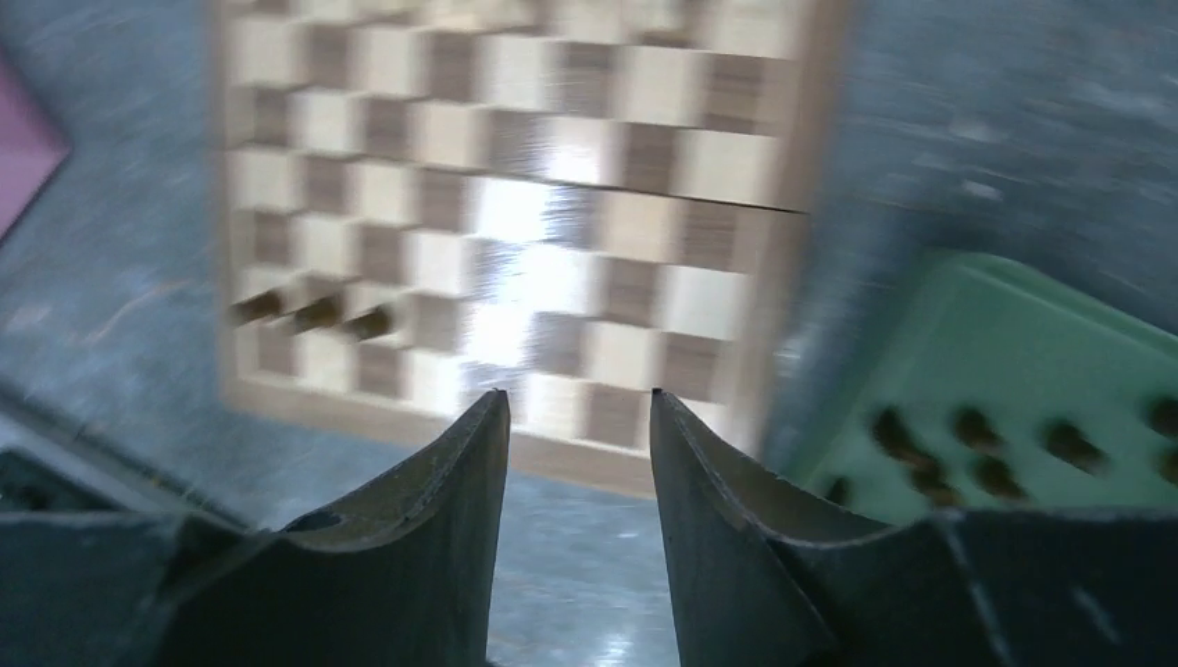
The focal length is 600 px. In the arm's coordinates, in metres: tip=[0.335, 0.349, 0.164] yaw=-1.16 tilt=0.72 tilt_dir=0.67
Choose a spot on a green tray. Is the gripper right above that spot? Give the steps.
Green tray: pixel (995, 343)
Going straight down, the gripper lands at: (640, 322)
Offset right in the picture: about 0.154 m
Offset up in the picture: about -0.009 m
Picture right, in the arm's axes = (cos(yaw), sin(yaw)) = (cos(-1.16), sin(-1.16)) = (0.399, -0.917)
Picture up, in the arm's axes = (-sin(yaw), cos(yaw)) = (0.917, 0.399)
Move = offset right * picture right + offset up * picture up = 0.154 * (0.399, -0.917) + (-0.009) * (0.917, 0.399) = (0.053, -0.145) m
Goal = tip + move = (0.335, 0.349) + (0.053, -0.145) = (0.388, 0.204) m
Length of the move = sqrt(0.053^2 + (-0.145)^2) = 0.154 m
Lined up (within 0.02 m)? 0.154 >= 0.02, so no
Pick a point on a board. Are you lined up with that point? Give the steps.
Board: pixel (517, 170)
Going straight down, the gripper lands at: (640, 322)
Offset right in the picture: about -0.055 m
Offset up in the picture: about 0.067 m
Picture right, in the arm's axes = (cos(yaw), sin(yaw)) = (cos(-1.16), sin(-1.16)) = (0.399, -0.917)
Picture up, in the arm's axes = (-sin(yaw), cos(yaw)) = (0.917, 0.399)
Move = offset right * picture right + offset up * picture up = -0.055 * (0.399, -0.917) + 0.067 * (0.917, 0.399) = (0.039, 0.077) m
Goal = tip + move = (0.335, 0.349) + (0.039, 0.077) = (0.374, 0.426) m
Length of the move = sqrt(0.039^2 + 0.077^2) = 0.086 m
Lined up (within 0.02 m)? 0.086 >= 0.02, so no
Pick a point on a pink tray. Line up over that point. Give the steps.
Pink tray: pixel (35, 149)
Going straight down, the gripper lands at: (640, 322)
Offset right in the picture: about -0.355 m
Offset up in the picture: about 0.088 m
Picture right, in the arm's axes = (cos(yaw), sin(yaw)) = (cos(-1.16), sin(-1.16)) = (0.399, -0.917)
Picture up, in the arm's axes = (-sin(yaw), cos(yaw)) = (0.917, 0.399)
Move = offset right * picture right + offset up * picture up = -0.355 * (0.399, -0.917) + 0.088 * (0.917, 0.399) = (-0.061, 0.361) m
Goal = tip + move = (0.335, 0.349) + (-0.061, 0.361) = (0.274, 0.710) m
Length of the move = sqrt((-0.061)^2 + 0.361^2) = 0.366 m
Lined up already (within 0.02 m)? 0.366 >= 0.02, so no
